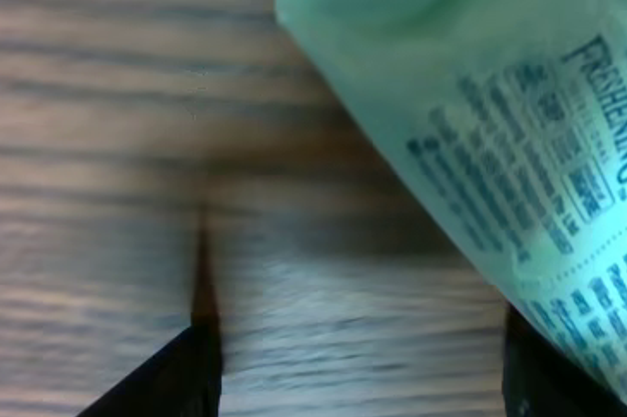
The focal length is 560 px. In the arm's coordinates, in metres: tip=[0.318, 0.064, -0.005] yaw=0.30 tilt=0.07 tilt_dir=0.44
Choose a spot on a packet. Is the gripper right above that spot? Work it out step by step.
Packet: pixel (610, 50)
Going straight down, the gripper lands at: (365, 345)
Offset right in the image ≈ 0.031 m
Offset up in the image ≈ 0.053 m
Image right, in the arm's axes = (cos(yaw), sin(yaw)) = (cos(0.30), sin(0.30)) = (0.955, 0.296)
Image up, in the arm's axes = (-sin(yaw), cos(yaw)) = (-0.296, 0.955)
Move = offset right × image right + offset up × image up = 0.031 × (0.955, 0.296) + 0.053 × (-0.296, 0.955) = (0.014, 0.060) m
Target = tip + move = (0.318, 0.064) + (0.014, 0.060) = (0.332, 0.124) m
Distance to move = √(0.014² + 0.060²) = 0.062 m
Lined up (within 0.02 m)? 0.062 ≥ 0.02, so no
